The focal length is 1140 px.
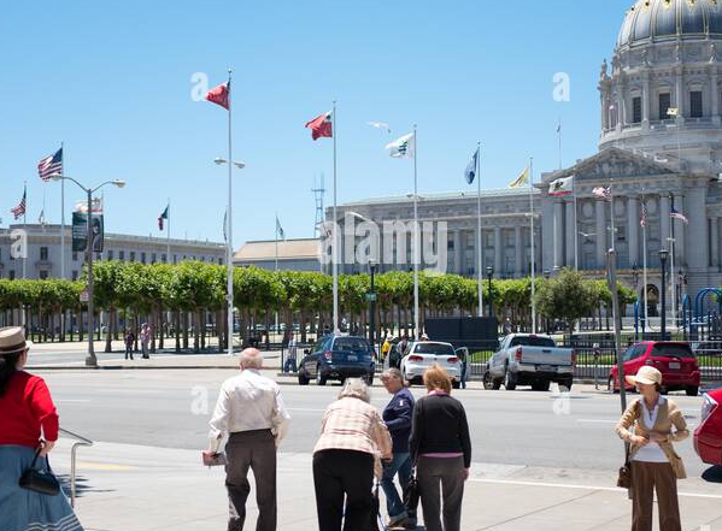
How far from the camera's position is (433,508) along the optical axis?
31.3 ft

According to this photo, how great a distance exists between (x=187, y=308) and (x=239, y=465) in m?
66.5

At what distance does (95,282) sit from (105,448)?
54.1 meters

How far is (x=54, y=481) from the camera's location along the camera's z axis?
7334mm

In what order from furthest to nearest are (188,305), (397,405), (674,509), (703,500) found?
(188,305) > (703,500) > (397,405) > (674,509)

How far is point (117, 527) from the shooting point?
11353 mm

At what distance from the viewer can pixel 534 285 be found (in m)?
79.2

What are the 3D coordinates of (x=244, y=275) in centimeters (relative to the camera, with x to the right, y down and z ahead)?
(-760, 64, 7436)

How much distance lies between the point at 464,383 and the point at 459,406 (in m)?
29.3

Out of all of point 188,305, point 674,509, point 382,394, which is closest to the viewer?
point 674,509

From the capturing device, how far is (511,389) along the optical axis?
36.4m

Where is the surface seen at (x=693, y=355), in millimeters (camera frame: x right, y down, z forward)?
(9578, 2605, 32574)

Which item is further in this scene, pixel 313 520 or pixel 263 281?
pixel 263 281

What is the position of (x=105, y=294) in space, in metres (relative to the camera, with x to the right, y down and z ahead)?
(-16.14, 1.85, 72.35)

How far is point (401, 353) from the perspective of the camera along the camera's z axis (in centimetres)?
4380

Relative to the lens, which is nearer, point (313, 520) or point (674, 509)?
point (674, 509)

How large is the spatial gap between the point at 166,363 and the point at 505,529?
48.7 meters

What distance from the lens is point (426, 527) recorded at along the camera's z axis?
966 cm

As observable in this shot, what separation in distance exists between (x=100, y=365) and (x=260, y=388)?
161 ft

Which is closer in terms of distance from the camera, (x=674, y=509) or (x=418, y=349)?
(x=674, y=509)

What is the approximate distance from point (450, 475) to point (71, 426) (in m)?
15.5

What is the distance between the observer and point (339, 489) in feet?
32.0

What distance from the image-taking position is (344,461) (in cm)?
967
